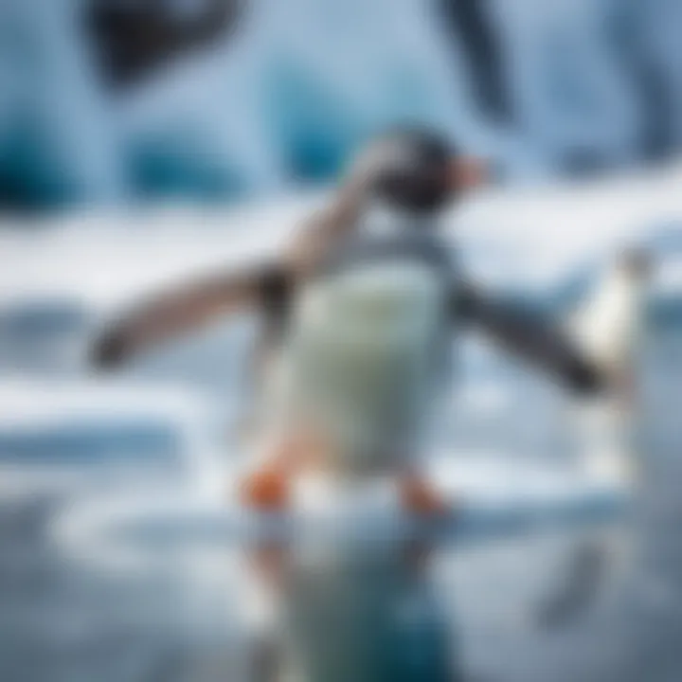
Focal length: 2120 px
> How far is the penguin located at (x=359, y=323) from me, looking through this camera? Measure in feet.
9.7 feet
